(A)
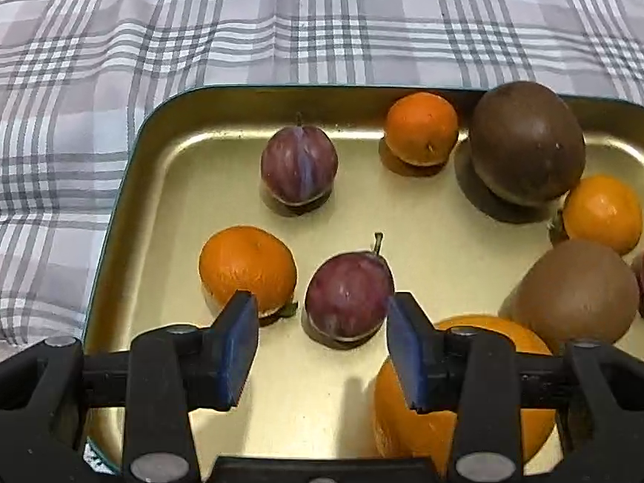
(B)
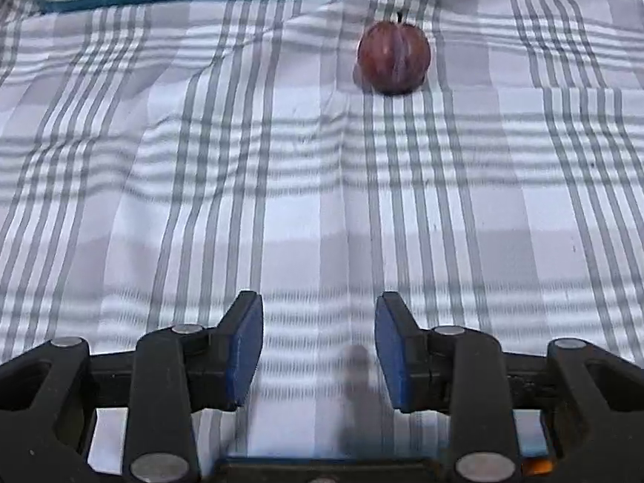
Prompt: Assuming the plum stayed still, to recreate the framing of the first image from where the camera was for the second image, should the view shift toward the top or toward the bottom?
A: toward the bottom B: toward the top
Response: B

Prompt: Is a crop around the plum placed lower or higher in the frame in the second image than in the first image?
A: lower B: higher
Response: B

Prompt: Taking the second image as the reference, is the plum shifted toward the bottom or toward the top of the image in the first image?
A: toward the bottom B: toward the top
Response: A

